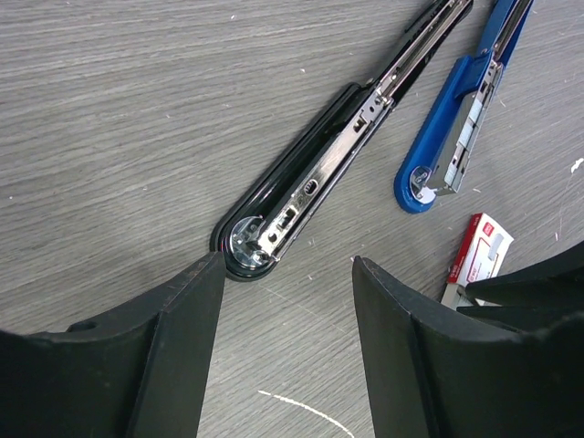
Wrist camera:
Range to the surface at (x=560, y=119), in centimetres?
Its depth is about 37.6cm.

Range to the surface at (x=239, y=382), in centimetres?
Close to 20.4cm.

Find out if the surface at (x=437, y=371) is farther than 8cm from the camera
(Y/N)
N

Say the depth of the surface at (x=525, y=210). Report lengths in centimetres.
Somewhere near 33.6cm.

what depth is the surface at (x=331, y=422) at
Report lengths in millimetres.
It's roughly 228mm from the lens.

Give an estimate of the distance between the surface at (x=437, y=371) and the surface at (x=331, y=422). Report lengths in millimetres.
Close to 194mm.

